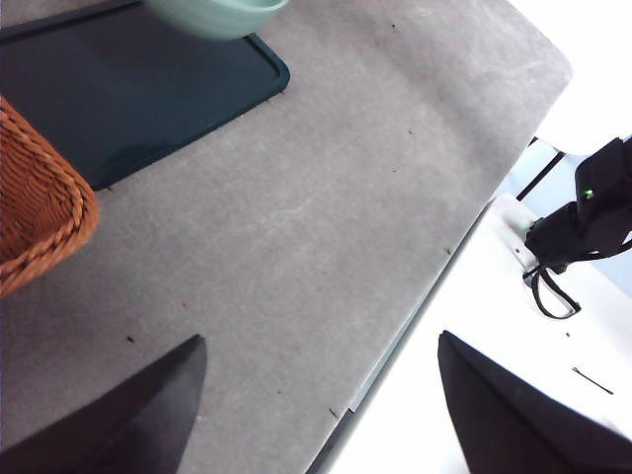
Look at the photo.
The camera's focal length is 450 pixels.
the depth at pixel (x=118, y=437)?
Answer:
Estimated at 0.080 m.
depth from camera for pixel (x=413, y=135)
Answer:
Estimated at 0.549 m.
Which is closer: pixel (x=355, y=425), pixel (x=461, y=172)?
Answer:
Pixel (x=355, y=425), I think.
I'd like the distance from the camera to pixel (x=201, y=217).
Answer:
Somewhere near 0.377 m.
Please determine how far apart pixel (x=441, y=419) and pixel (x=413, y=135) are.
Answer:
The distance is about 0.325 m.
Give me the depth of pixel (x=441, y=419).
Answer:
The camera is 0.384 m from pixel (x=441, y=419).
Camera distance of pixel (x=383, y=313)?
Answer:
It's 0.409 m away.
